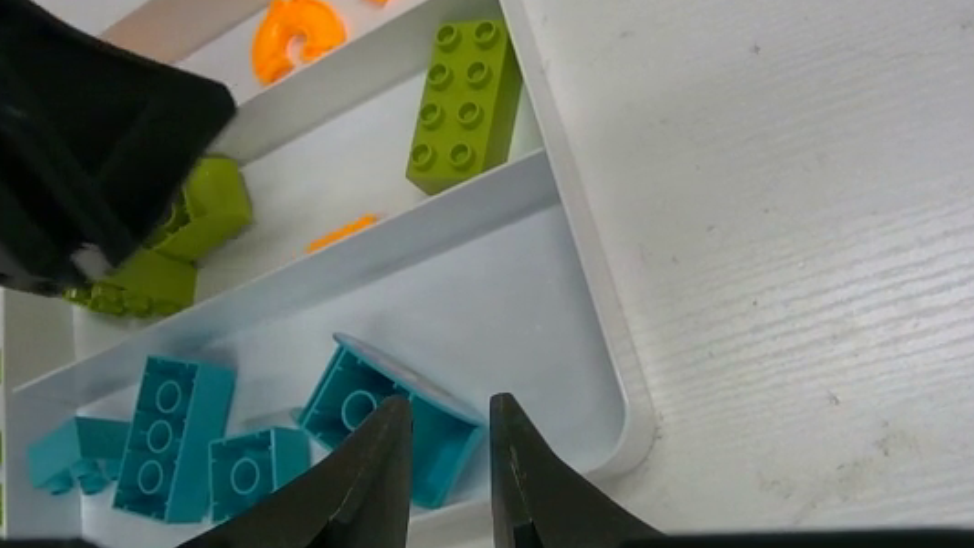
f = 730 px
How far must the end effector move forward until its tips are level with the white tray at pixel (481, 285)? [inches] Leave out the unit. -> 3.9
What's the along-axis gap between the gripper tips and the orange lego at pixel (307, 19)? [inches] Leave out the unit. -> 9.0
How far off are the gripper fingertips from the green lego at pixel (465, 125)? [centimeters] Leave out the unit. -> 14.0
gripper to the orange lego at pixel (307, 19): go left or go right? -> left
